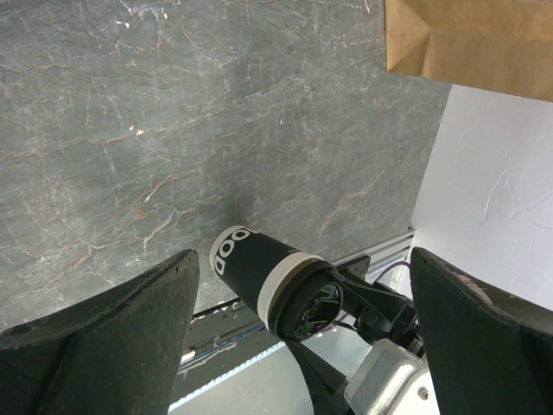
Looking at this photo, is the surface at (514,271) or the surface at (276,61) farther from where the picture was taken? the surface at (514,271)
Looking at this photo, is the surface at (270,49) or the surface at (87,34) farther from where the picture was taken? the surface at (270,49)
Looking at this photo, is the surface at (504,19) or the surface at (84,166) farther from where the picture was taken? the surface at (504,19)
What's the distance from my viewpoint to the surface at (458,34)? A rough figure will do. 445 mm
